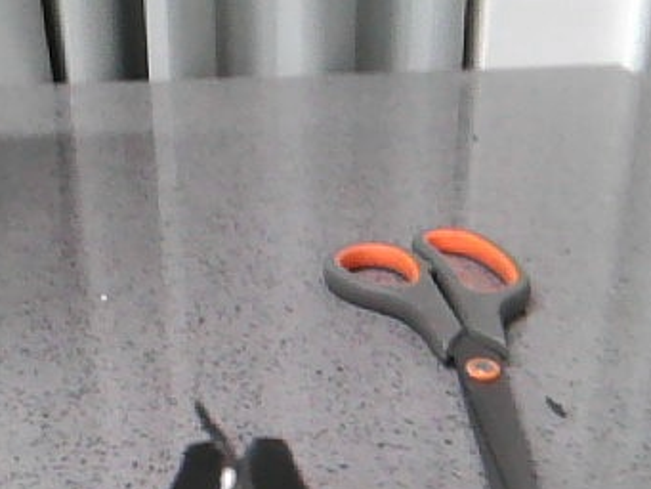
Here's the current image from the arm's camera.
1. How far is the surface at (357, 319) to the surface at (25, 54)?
47.0 centimetres
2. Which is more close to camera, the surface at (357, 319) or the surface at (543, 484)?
The surface at (543, 484)
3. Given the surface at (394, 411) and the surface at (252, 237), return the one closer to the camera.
The surface at (394, 411)
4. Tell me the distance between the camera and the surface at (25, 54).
71.9 centimetres
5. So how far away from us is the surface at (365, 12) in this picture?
75.8 centimetres
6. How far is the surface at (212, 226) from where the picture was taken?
45.0 centimetres
